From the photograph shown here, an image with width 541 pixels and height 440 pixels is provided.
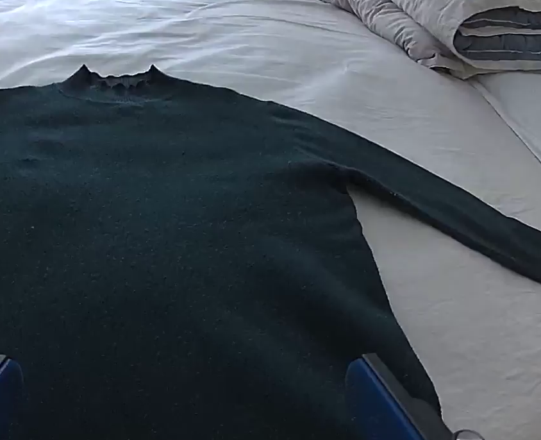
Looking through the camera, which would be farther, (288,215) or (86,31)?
(86,31)

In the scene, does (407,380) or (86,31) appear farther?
(86,31)

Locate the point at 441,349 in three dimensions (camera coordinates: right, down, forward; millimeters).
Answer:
(145, 101, 289)

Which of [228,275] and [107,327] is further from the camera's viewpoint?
[228,275]

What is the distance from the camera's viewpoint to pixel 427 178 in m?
0.467

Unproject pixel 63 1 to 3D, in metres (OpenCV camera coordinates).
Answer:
(-0.450, -0.524, 0.718)

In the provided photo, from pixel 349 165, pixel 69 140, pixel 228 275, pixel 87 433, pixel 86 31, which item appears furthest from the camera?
pixel 86 31

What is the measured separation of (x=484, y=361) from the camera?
29.2 cm

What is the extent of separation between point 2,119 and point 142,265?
0.854ft

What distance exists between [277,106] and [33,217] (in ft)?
1.090

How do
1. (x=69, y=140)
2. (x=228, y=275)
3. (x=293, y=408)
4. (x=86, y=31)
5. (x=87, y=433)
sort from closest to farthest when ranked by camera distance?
(x=87, y=433)
(x=293, y=408)
(x=228, y=275)
(x=69, y=140)
(x=86, y=31)

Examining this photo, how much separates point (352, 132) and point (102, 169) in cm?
32.5

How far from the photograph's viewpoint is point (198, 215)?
0.316 meters

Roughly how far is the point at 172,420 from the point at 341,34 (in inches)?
37.74

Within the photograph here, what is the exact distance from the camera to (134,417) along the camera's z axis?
0.626 feet

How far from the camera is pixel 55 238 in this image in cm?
26.0

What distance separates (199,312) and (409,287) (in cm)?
18.7

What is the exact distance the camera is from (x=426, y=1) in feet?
2.899

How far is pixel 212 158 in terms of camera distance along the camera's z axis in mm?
378

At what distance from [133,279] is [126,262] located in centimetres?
1.7

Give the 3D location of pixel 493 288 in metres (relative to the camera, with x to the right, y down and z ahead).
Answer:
(0.238, 0.066, 0.360)

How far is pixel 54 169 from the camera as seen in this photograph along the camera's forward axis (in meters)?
0.314

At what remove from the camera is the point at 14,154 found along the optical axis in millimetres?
315
